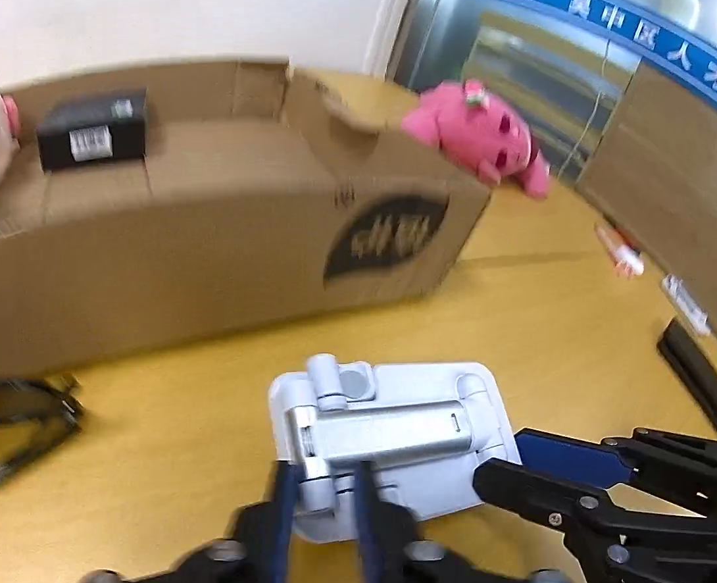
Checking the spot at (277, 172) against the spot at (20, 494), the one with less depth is the spot at (20, 494).
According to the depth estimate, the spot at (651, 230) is 61 centimeters from the camera.
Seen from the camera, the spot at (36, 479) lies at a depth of 12 centimeters.
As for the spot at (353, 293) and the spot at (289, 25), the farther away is the spot at (289, 25).
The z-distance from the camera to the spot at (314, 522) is 11 centimeters.
